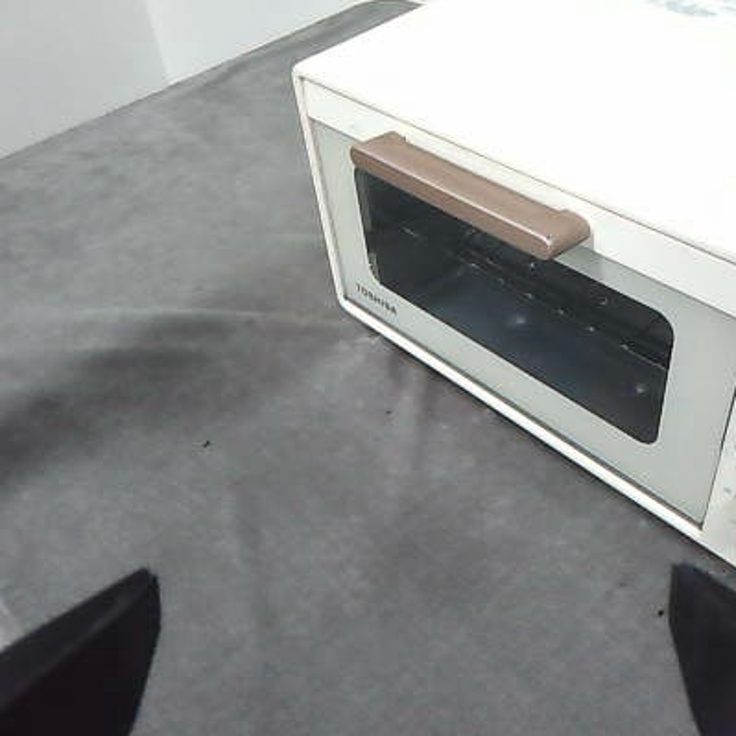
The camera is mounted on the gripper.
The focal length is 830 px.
In the image from the wrist camera, what shift lines the gripper up on the handle near (543, 231)?
=> right by 5.5 centimeters, then up by 0.8 centimeters
Would the handle near (543, 231) remain out ahead of the end effector after it moves 10 centimeters forward?
=> yes
